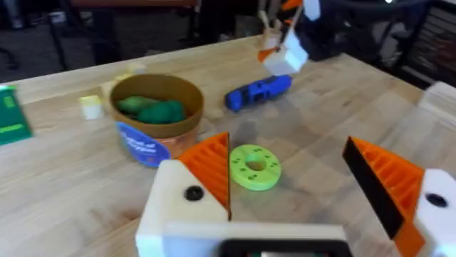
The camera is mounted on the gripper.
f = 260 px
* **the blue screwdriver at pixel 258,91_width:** 5 cm
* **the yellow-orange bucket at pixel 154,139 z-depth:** 36 cm
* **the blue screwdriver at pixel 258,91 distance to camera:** 58 cm
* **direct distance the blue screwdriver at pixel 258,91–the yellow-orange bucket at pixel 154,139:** 30 cm
